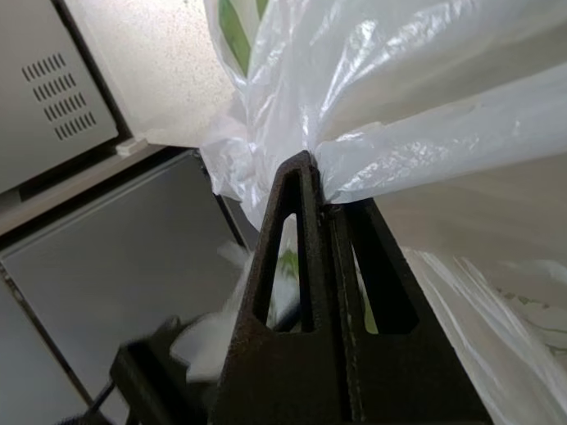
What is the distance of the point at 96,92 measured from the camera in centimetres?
96.1

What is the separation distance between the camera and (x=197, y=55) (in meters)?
0.56

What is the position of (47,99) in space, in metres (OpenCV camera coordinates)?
(-0.416, -0.200, 0.920)

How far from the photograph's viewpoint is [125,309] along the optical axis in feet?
2.91

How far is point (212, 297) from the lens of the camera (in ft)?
3.16

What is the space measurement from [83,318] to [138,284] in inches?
3.96

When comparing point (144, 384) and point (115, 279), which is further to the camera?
point (115, 279)

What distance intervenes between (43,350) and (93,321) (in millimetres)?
85

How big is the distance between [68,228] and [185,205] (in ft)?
0.64

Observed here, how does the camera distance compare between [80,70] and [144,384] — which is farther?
[80,70]

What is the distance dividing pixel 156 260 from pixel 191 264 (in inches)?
2.48

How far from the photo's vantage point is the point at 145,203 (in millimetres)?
882

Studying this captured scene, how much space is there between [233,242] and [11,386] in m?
0.42

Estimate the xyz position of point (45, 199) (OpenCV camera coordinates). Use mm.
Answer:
(-392, -23, 870)

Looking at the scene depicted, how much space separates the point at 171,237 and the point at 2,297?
0.891 ft

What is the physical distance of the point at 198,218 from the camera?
36.79 inches

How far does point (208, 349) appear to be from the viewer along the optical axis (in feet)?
0.74

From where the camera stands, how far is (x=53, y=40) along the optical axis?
2.974ft

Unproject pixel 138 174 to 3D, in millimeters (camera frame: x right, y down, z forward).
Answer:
(-250, -67, 912)

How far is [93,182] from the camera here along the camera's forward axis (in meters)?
0.89
